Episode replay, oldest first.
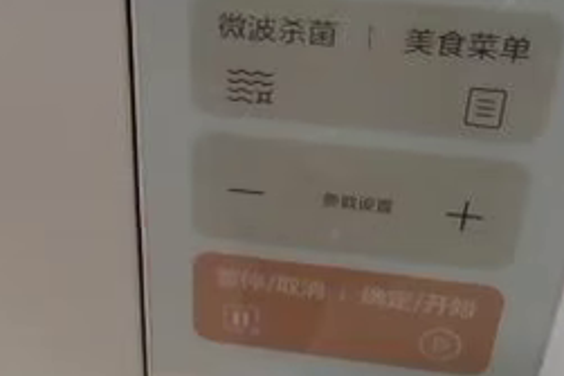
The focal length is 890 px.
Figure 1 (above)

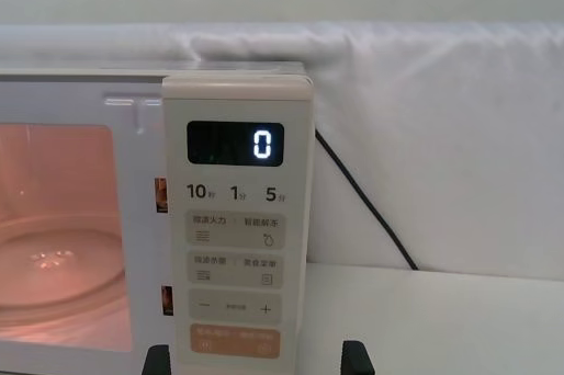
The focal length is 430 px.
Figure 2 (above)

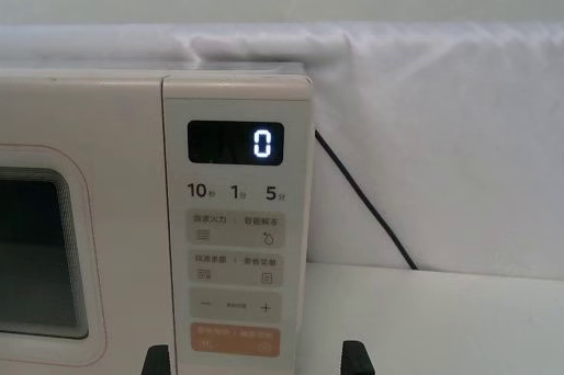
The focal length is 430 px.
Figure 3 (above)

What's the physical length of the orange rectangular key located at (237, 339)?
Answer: Around 5.7 centimeters long.
